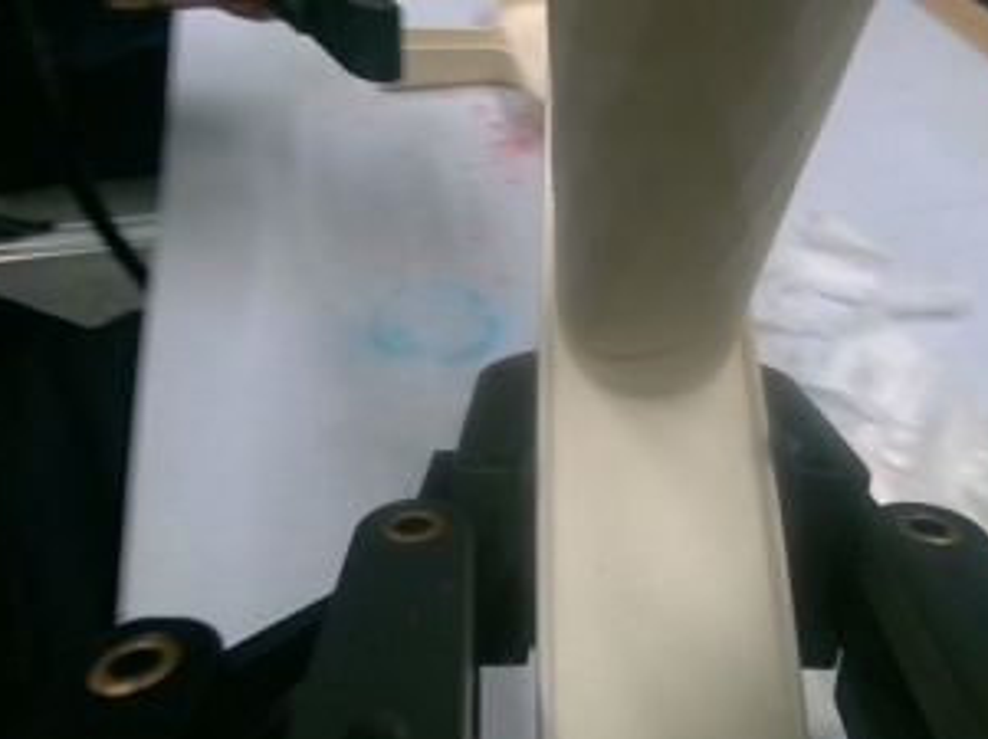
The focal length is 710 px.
What does the faint blue stain measure across? I need it in mm. 50 mm
